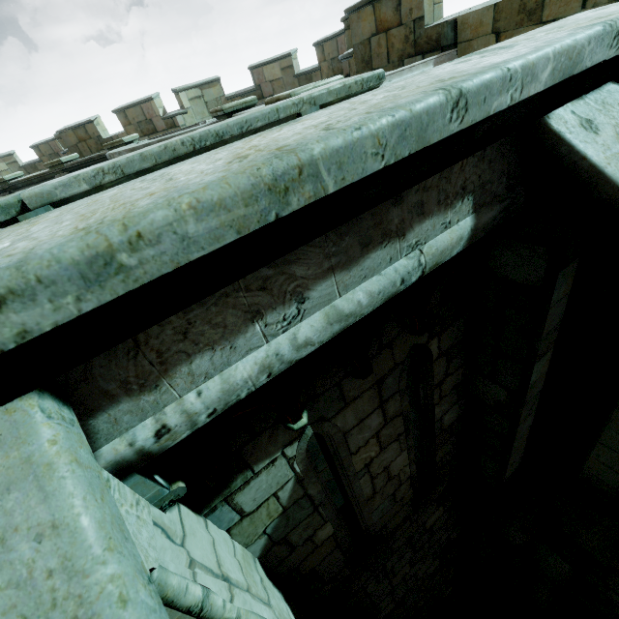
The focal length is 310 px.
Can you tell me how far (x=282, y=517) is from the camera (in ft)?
7.62

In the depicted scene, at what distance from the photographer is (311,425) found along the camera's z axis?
204 centimetres

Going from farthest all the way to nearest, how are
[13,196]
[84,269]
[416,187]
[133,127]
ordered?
[133,127]
[13,196]
[416,187]
[84,269]

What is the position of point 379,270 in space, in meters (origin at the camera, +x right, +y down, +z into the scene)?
(0.34, -0.19, 1.50)

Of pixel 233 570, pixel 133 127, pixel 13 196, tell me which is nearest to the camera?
pixel 233 570

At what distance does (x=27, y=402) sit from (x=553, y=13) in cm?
777

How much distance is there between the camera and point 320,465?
5129 millimetres

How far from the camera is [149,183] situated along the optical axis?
44.9 inches

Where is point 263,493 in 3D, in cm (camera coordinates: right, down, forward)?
(-31, 123, 206)

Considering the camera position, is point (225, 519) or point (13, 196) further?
point (13, 196)

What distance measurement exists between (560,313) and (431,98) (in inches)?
87.9

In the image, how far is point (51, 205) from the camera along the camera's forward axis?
10.3ft

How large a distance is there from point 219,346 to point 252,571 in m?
1.87

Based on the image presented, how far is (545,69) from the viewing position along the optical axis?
133cm

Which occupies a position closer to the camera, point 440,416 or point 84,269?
point 84,269

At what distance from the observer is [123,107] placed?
46.0 ft

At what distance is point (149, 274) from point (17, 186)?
722 inches

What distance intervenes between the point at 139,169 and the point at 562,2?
6628 millimetres

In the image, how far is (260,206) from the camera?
0.89 meters

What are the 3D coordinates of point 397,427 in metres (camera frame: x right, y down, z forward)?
(0.78, 1.05, 2.75)

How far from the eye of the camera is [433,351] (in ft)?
8.37

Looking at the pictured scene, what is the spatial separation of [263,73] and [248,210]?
17.5 metres
